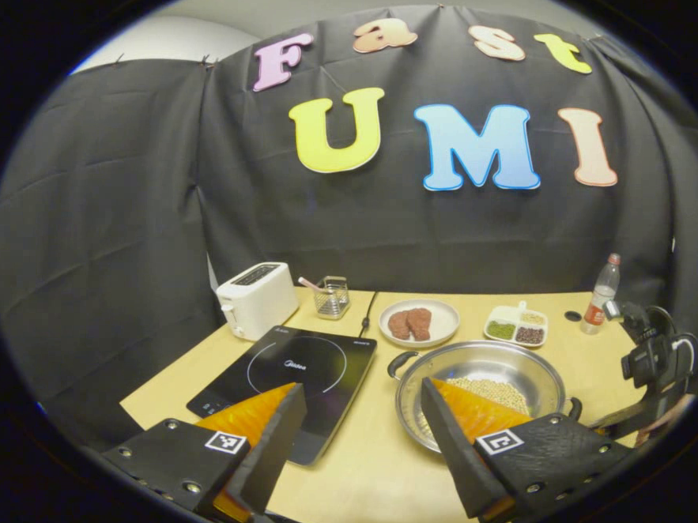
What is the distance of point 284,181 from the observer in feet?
3.052

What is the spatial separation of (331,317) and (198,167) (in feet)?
3.511

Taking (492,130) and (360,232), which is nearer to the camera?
(492,130)

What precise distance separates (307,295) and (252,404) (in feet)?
2.913

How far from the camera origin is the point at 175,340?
932mm

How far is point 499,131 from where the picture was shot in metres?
0.615

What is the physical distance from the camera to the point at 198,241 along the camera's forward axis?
1044mm

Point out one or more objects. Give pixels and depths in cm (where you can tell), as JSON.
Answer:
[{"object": "pot", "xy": [491, 360], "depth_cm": 42.8}, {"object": "white toaster", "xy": [254, 295], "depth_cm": 66.4}, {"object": "water bottle", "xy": [600, 295]}, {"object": "cooktop", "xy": [301, 366], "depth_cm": 50.1}, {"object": "wire holder", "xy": [333, 296]}]

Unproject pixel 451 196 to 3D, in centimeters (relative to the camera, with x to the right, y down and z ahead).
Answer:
(33.6, -24.5, 75.8)

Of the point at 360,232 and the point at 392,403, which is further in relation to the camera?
the point at 360,232

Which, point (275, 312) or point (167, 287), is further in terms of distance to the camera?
point (167, 287)

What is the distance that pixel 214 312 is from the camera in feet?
3.613

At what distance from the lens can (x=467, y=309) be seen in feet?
2.405

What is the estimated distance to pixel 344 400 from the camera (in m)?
0.396

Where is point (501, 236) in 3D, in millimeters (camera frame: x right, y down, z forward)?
(519, -97, 746)

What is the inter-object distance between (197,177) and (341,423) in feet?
4.328

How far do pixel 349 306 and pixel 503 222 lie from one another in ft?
2.037

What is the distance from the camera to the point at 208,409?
35.5 cm
